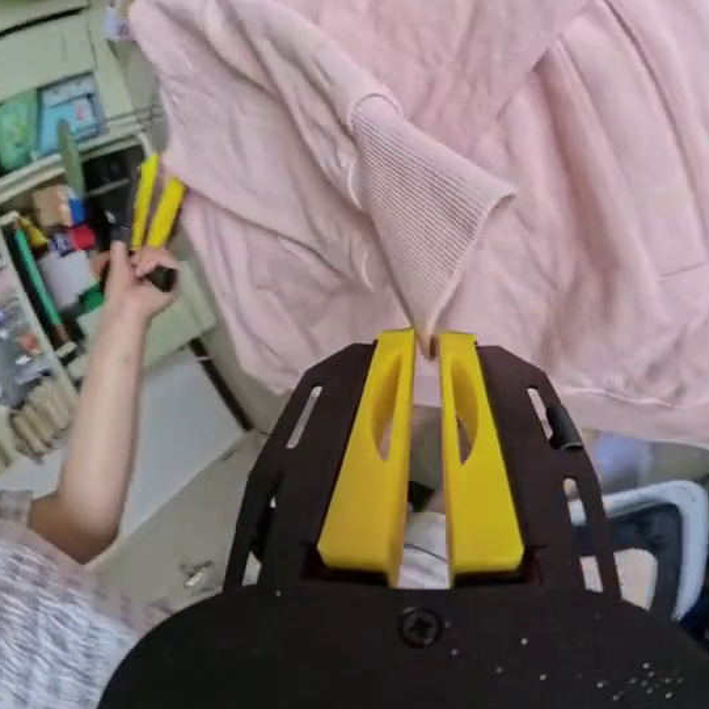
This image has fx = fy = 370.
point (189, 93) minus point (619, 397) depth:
14.0 centimeters
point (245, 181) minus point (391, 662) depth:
28.4 centimeters
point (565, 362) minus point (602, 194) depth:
6.1 centimeters
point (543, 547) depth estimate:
5.6 centimeters
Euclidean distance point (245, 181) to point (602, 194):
30.0 centimeters
